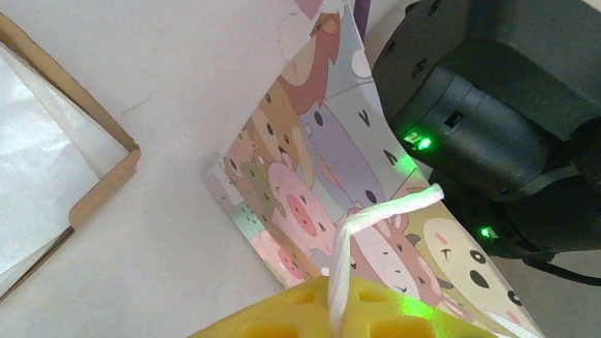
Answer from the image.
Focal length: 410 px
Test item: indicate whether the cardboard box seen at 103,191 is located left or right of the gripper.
left
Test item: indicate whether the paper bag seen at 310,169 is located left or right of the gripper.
left
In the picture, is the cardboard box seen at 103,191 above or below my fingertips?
above
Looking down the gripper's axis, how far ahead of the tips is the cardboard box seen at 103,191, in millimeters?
approx. 159 millimeters
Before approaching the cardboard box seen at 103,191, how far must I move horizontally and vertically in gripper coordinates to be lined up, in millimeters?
left 154 millimeters, down 71 millimeters
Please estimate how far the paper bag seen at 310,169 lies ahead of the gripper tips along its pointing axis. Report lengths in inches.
approx. 3.7 inches
